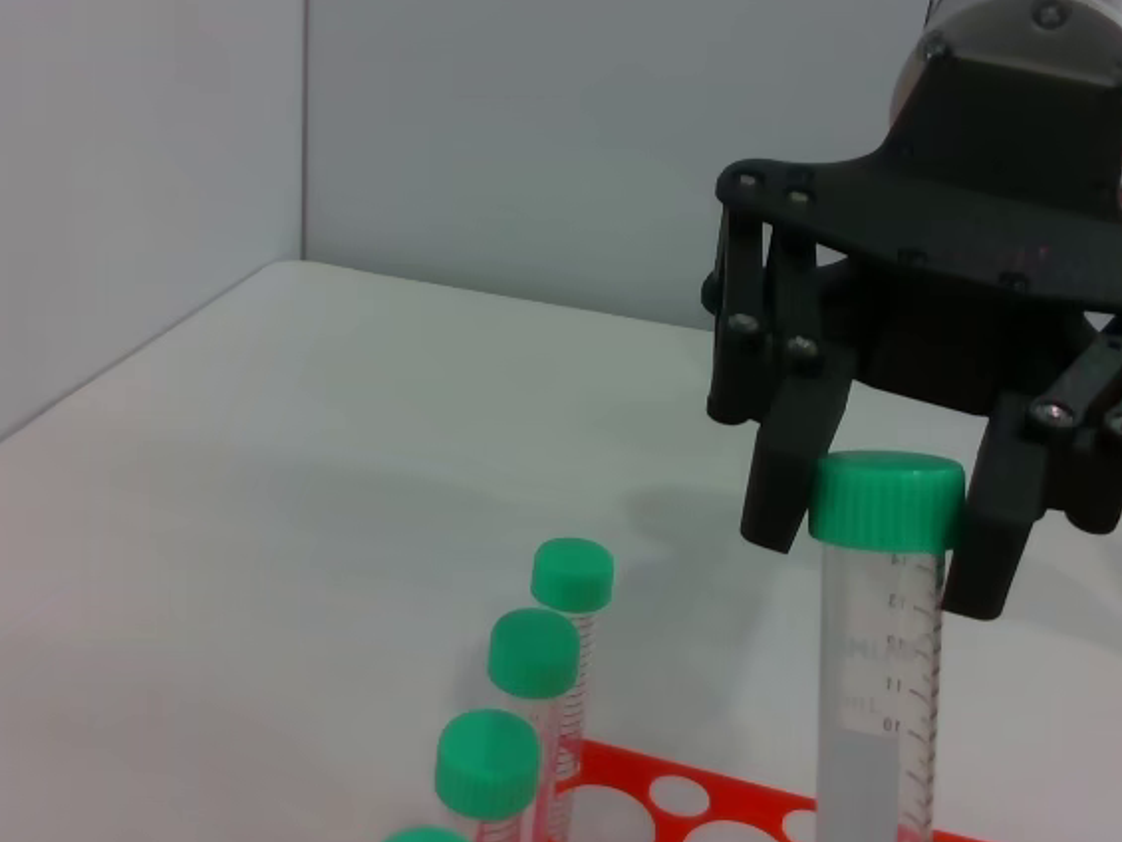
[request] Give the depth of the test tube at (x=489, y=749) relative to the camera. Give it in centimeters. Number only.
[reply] 23.5
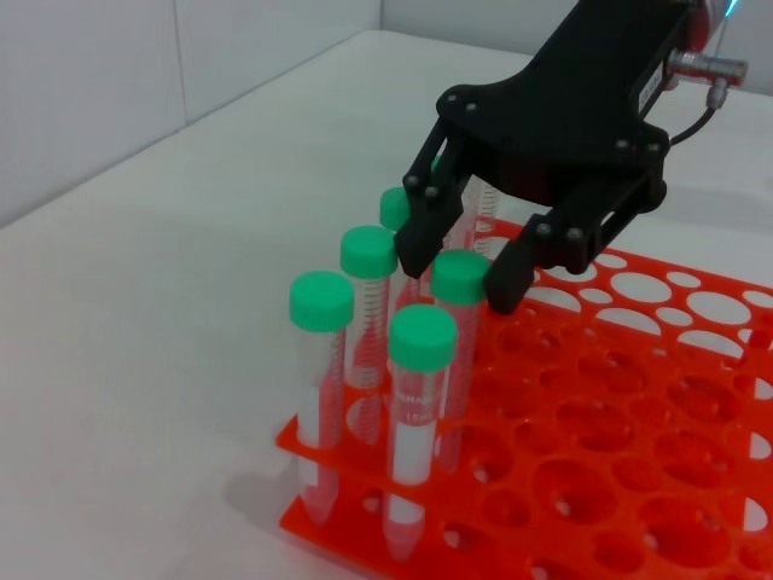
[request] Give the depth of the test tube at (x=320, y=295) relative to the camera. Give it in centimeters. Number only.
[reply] 23.2
